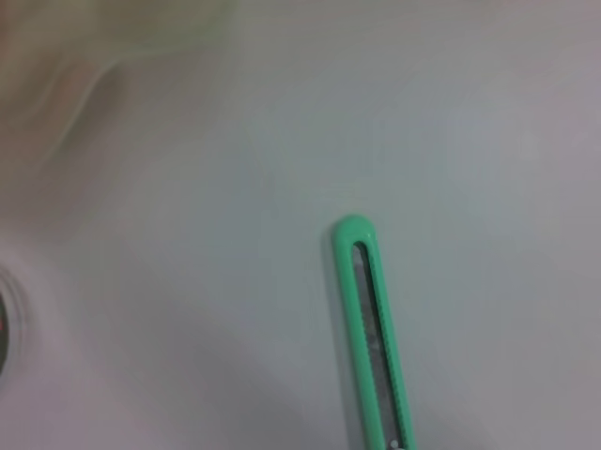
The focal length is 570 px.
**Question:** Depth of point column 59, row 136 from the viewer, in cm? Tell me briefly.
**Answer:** The distance from the camera to point column 59, row 136 is 19.8 cm.

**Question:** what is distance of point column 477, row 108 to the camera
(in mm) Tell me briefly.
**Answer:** Point column 477, row 108 appears at a camera distance of 226 mm.

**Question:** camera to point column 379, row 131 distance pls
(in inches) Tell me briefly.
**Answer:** The camera sees point column 379, row 131 at a depth of 8.6 in.

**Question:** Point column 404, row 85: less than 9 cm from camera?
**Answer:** no

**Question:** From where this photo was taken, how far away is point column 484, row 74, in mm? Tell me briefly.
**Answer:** Point column 484, row 74 appears at a camera distance of 229 mm.

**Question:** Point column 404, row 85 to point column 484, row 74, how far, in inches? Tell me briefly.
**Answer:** The estimated distance from point column 484, row 74 to point column 404, row 85 is 1.3 in.

